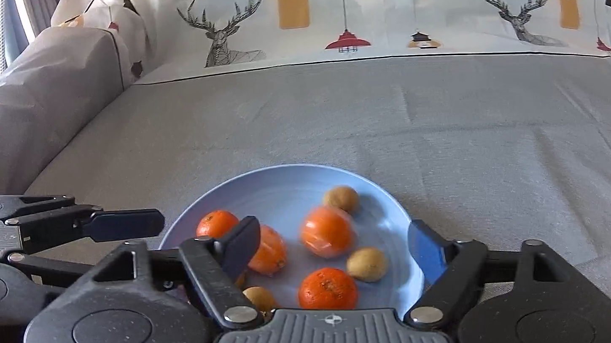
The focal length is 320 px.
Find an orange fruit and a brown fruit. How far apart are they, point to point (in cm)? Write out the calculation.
Orange fruit: pixel (329, 287), depth ≈ 17.9 cm
Brown fruit: pixel (343, 198), depth ≈ 24.6 cm
Difference in the image plane ≈ 4.6 cm
Depth difference = 24.6 − 17.9 = 6.7 cm
Total distance = √(difference in the image plane² + depth difference²) = √(4.6² + 6.7²) = 8.1 cm
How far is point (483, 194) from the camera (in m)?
0.261
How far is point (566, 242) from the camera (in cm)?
20.2
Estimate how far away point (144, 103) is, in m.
0.471
